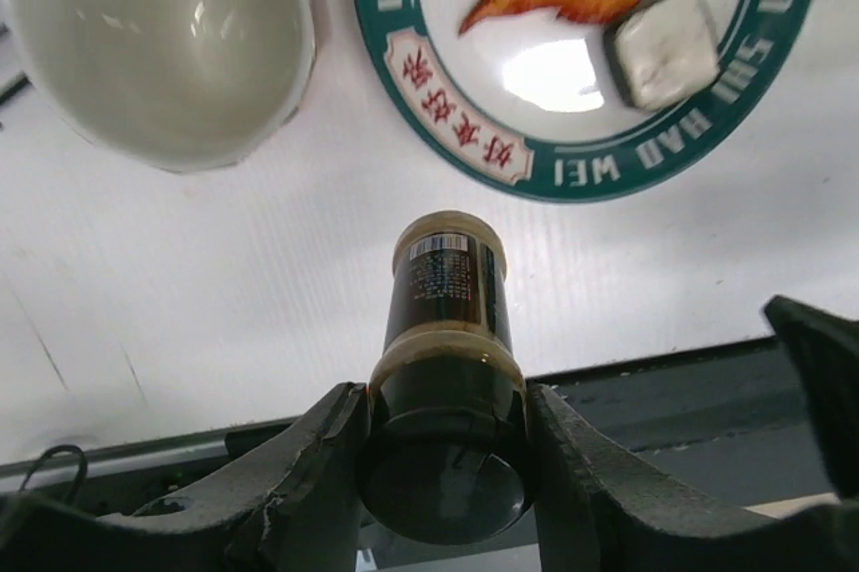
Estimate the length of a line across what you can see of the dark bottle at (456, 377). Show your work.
Physical size ≈ 3.6 cm
Edge pixels: (372, 377), (523, 377)
Size in the image = 523 - 372 = 151 px
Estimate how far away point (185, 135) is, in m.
0.176
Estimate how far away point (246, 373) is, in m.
0.333
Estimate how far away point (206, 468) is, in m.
0.356
